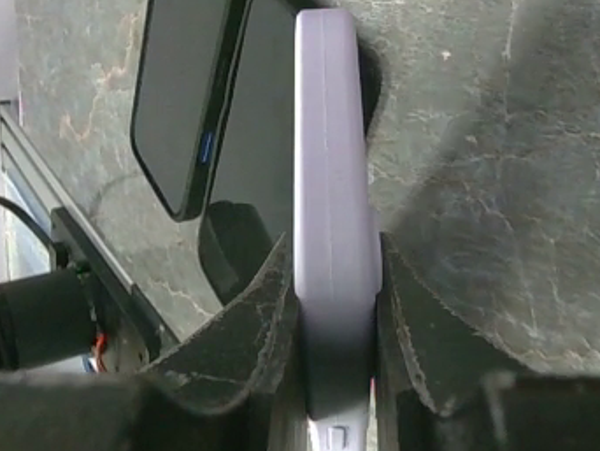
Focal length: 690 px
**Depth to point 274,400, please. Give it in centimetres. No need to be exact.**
7 centimetres

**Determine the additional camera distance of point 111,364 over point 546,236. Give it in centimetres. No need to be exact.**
32 centimetres

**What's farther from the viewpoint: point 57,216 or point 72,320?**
Point 57,216

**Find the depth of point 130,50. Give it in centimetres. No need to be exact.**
40 centimetres

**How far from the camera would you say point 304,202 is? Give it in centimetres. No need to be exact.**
11 centimetres

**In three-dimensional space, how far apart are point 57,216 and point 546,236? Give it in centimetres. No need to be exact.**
46 centimetres

